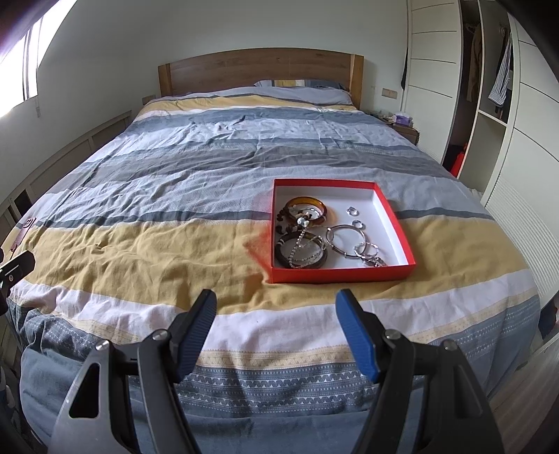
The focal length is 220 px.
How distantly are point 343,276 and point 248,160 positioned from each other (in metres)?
0.425

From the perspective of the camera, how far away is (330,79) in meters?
1.478

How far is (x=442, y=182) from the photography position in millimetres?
493

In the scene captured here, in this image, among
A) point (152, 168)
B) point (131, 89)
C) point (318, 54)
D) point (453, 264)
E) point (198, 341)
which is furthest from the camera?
point (131, 89)

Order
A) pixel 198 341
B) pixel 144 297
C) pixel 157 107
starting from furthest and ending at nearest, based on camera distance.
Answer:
pixel 157 107 → pixel 144 297 → pixel 198 341

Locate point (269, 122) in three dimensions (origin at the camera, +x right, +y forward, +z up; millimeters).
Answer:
(-33, 904, 529)

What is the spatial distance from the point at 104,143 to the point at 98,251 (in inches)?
74.21

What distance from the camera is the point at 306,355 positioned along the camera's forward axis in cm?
19.7

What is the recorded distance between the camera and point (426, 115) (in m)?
1.268

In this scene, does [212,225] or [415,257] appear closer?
[415,257]

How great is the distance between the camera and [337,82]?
1.471 metres

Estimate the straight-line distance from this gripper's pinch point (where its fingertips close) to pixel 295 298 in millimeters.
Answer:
142

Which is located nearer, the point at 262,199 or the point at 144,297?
the point at 144,297

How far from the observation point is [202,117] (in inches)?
42.19

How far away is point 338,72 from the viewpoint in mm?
1427

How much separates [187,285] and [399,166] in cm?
63.9

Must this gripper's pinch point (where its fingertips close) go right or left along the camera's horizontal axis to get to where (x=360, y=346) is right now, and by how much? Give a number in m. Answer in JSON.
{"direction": "right", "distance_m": 0.033}

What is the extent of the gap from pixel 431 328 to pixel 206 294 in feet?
0.896

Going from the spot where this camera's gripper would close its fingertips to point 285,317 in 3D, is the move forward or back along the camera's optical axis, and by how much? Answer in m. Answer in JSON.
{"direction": "forward", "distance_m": 0.099}

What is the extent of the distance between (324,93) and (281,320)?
168.9cm

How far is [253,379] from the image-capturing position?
0.184 meters

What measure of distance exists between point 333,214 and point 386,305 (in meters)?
0.196

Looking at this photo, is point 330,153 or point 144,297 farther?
point 330,153

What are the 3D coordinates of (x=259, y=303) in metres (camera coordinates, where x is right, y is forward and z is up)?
(-0.022, 0.261, -0.086)

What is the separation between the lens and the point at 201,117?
1.071 metres

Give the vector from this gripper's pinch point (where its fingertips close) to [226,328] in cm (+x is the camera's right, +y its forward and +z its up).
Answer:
(-5.9, 9.9, -7.1)

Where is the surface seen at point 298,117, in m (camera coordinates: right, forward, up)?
(0.116, 1.007, 0.622)
